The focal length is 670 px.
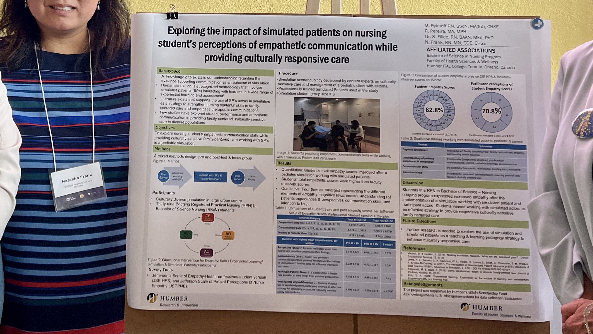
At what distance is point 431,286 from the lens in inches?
58.2

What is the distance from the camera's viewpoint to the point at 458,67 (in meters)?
1.49

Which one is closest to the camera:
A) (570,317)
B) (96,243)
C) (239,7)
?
(570,317)

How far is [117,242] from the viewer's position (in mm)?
1662

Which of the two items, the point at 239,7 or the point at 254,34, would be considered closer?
the point at 254,34

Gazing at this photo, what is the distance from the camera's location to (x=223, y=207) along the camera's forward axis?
4.81 ft

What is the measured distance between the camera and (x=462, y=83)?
1480 millimetres

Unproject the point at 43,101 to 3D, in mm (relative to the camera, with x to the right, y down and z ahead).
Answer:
(-628, -162, 1625)

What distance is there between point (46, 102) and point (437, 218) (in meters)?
0.97

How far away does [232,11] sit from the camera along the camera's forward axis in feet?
8.63

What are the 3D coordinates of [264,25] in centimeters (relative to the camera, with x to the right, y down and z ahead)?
(-7, -32, 148)

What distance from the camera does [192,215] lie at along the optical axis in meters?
1.47

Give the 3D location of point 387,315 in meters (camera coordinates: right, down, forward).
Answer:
(0.20, 0.32, 1.49)

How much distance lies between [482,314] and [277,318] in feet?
1.44

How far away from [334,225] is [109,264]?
23.1 inches

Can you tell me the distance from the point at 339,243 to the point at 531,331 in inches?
17.7

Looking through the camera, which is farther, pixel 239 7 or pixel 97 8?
pixel 239 7

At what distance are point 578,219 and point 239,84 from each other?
0.75 m

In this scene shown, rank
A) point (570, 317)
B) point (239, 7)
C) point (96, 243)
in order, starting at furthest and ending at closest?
point (239, 7) → point (96, 243) → point (570, 317)

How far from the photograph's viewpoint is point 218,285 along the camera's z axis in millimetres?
1475

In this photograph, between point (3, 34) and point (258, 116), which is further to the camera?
point (3, 34)

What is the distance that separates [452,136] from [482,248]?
0.25 m

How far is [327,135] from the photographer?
147 centimetres
